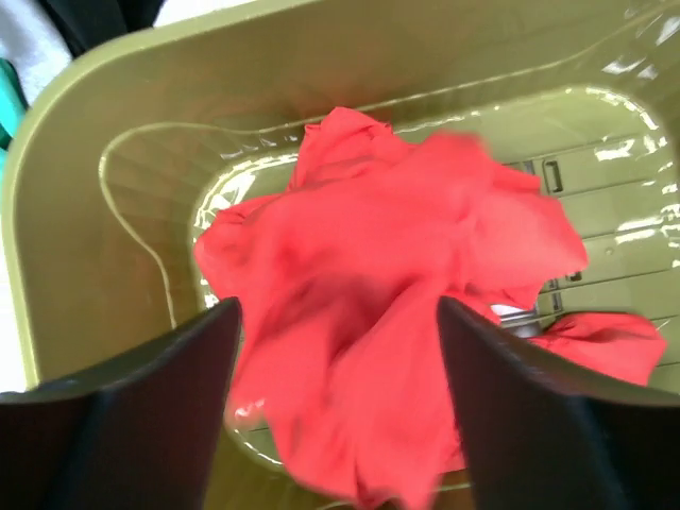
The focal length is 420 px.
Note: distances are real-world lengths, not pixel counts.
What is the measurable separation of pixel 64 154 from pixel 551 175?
29.8 cm

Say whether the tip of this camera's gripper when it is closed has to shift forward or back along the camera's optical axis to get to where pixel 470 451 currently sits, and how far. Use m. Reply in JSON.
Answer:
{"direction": "back", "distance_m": 0.026}

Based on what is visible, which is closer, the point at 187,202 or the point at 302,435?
the point at 302,435

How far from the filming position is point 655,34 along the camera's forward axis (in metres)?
0.231

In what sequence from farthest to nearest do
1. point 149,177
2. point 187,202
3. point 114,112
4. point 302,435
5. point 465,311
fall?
point 187,202
point 149,177
point 302,435
point 114,112
point 465,311

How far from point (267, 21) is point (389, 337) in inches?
6.00

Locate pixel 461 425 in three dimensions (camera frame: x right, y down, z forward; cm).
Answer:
(3.9, 5.3, 13.2)

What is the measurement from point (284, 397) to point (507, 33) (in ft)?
0.738

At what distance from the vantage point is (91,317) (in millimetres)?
207

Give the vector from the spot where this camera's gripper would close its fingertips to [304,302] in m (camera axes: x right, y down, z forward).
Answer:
(-0.018, 0.004, 0.067)

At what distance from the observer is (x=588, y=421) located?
6.4 centimetres

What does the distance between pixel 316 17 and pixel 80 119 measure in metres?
0.117

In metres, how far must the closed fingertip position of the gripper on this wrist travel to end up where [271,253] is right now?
0.081

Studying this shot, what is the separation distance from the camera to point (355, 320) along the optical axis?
213 mm

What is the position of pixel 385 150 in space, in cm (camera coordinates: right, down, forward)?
(2.5, -6.4, 23.9)

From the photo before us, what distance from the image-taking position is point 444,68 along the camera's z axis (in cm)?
24.3

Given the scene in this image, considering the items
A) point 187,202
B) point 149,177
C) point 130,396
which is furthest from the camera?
point 187,202

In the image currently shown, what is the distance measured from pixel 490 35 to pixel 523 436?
210 mm

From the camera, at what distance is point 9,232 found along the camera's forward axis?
0.175 meters

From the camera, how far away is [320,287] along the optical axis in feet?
0.710

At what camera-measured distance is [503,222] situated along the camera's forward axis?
0.219 m

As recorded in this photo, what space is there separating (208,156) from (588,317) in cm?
27.9

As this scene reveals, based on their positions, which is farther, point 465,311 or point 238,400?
point 238,400

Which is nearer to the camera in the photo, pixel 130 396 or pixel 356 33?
pixel 130 396

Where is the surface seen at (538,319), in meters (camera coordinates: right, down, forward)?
(0.140, 0.042, 0.293)

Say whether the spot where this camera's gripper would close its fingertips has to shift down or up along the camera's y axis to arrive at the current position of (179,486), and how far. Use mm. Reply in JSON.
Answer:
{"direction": "down", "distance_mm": 38}

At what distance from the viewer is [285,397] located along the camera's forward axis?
209 millimetres
